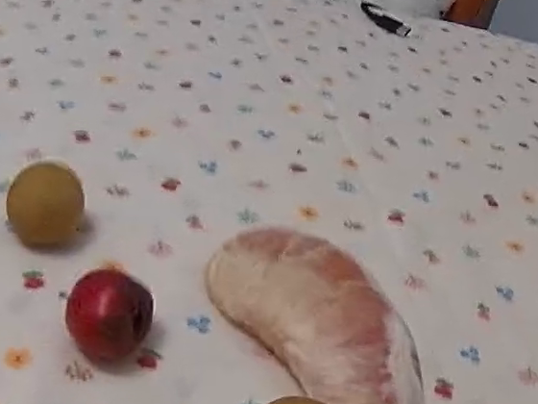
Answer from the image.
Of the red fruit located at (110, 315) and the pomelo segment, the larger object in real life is the pomelo segment.
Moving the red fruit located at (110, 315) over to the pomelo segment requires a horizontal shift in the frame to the right.
